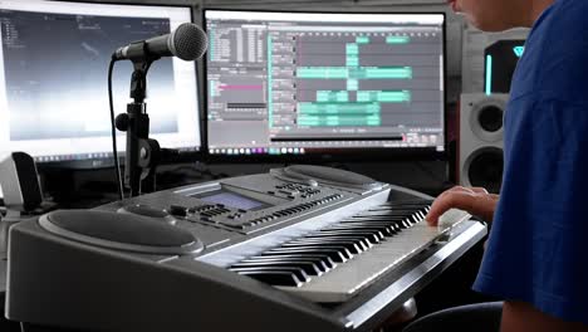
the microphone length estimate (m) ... 0.14
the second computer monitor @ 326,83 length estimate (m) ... 0.50
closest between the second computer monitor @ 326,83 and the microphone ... microphone
